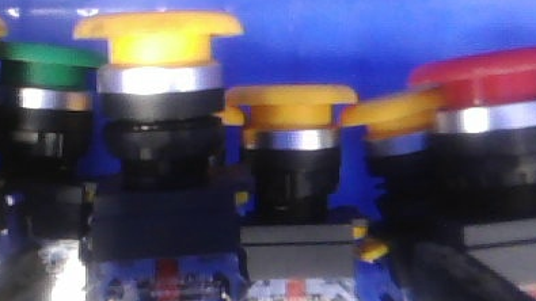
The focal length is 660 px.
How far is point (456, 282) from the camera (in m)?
0.099
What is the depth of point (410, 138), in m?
0.179
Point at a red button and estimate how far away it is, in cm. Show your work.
Position in the image: (502, 76)
Endpoints: (492, 51), (500, 104)
Span in pixels = √((500 - 492)² + (104 - 51)²) = 54 px
Physical span ≈ 1.2 cm
Depth = focal length · physical span / span in pixels = 660 · 1.2 / 54 = 14.7 cm
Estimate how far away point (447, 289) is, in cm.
10.1
